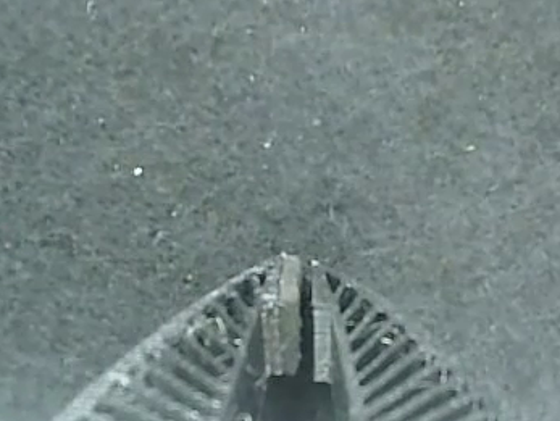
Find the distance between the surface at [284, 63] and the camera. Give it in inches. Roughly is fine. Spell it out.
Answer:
Five inches
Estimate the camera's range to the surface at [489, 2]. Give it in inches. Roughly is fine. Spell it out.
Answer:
Five inches
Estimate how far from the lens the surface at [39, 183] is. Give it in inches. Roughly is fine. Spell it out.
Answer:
Five inches
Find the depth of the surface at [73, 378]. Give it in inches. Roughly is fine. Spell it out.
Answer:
Six inches
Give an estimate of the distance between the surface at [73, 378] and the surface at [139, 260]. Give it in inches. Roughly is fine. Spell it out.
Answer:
One inch
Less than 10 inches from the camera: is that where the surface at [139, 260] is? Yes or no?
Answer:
Yes
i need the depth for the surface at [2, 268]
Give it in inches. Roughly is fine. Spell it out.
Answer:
Six inches
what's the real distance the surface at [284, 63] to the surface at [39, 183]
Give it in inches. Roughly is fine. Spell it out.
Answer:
Two inches
